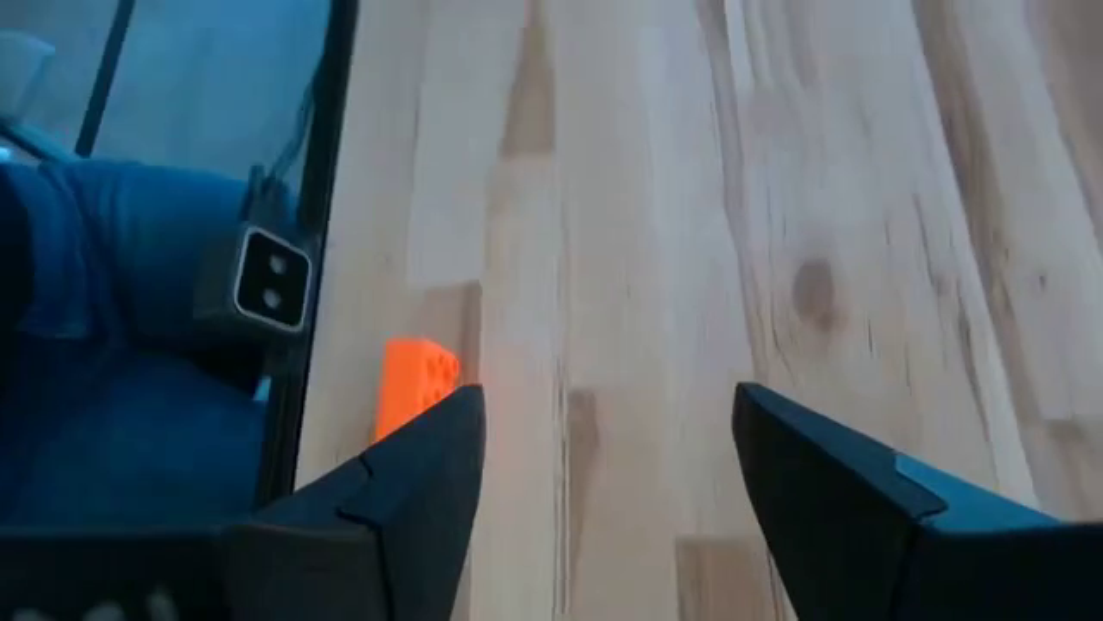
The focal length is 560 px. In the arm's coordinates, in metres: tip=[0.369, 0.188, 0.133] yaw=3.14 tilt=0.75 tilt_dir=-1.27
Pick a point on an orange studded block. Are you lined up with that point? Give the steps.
Orange studded block: at (419, 363)
Spot straight below the gripper: (675, 465)
Gap right in the image ≈ -0.103 m
Gap up in the image ≈ 0.042 m
Image right, in the arm's axes = (cos(yaw), sin(yaw)) = (cos(3.14), sin(3.14)) = (-1.000, 0.002)
Image up, in the arm's axes = (-sin(yaw), cos(yaw)) = (-0.002, -1.000)
Move = gap right × image right + gap up × image up = -0.103 × (-1.000, 0.002) + 0.042 × (-0.002, -1.000) = (0.103, -0.042) m
Goal = tip + move = (0.369, 0.188) + (0.103, -0.042) = (0.472, 0.146) m
Length of the move = √(0.103² + (-0.042)²) = 0.111 m
Lined up (within 0.02 m)? 0.111 ≥ 0.02, so no
